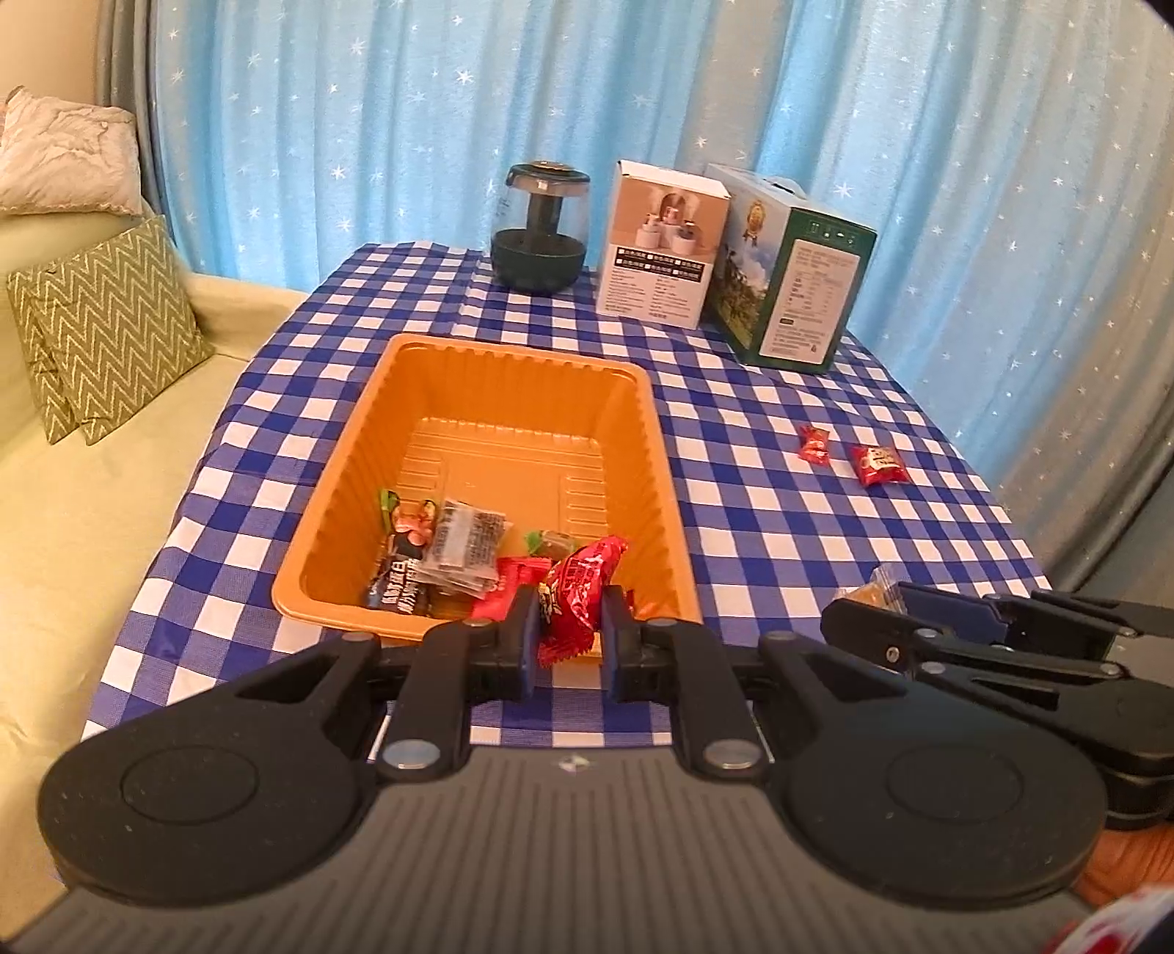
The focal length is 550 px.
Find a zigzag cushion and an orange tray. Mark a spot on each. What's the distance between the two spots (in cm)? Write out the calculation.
Zigzag cushion: pixel (119, 329), depth ≈ 78.6 cm
Orange tray: pixel (548, 439), depth ≈ 45.7 cm
Offset across the image ≈ 91.3 cm
Depth offset = 78.6 - 45.7 = 32.9 cm
Straight-line distance = √(offset across the image² + depth offset²) = √(91.3² + 32.9²) = 97.0 cm
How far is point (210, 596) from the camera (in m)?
0.28
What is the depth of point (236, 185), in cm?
94.9
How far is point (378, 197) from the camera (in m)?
0.95
